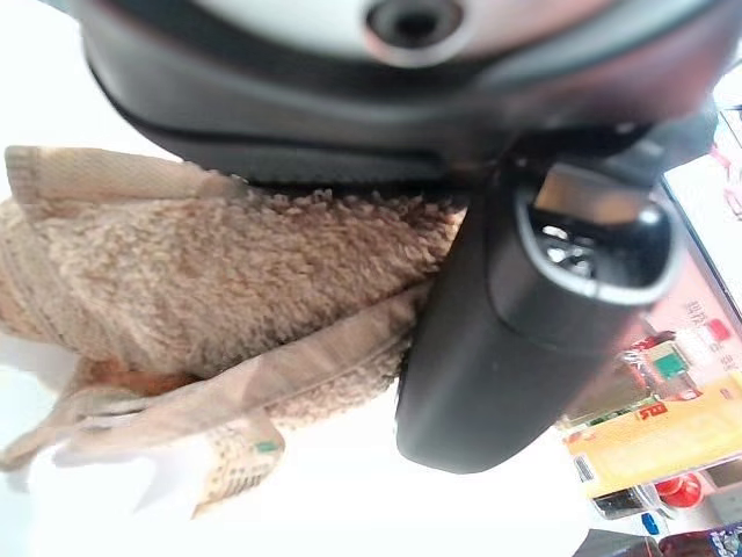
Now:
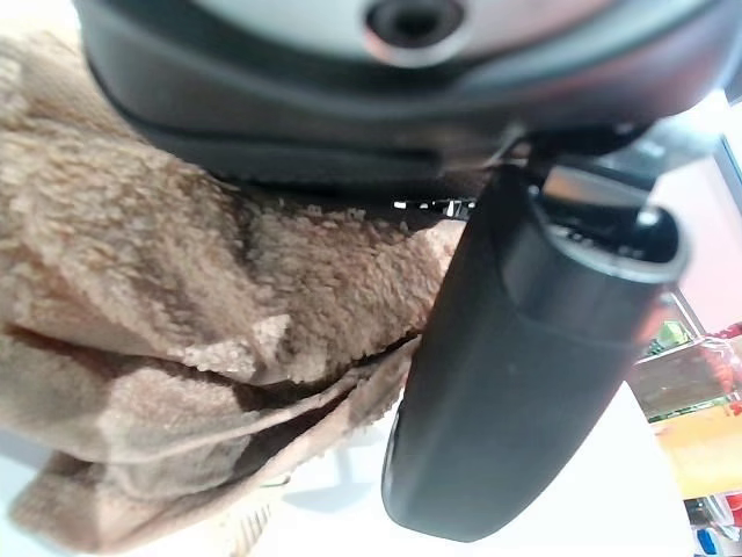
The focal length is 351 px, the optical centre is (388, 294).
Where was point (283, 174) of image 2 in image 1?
on the gripper
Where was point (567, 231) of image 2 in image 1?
on the gripper
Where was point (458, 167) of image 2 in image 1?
on the gripper
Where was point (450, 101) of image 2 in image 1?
on the gripper
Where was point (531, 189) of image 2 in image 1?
on the gripper
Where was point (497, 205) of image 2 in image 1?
on the gripper
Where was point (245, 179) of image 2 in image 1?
on the gripper
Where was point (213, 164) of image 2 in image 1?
on the gripper
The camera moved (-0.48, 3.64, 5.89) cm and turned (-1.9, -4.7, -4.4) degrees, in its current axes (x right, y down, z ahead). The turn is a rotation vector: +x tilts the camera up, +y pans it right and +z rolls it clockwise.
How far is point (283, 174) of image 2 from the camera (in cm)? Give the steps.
Same point in image 1: it moves with the camera, so can't triangulate
Estimated depth ≈ 7.0 cm
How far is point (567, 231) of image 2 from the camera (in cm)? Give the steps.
Same point in image 1: it moves with the camera, so can't triangulate
Estimated depth ≈ 5.5 cm
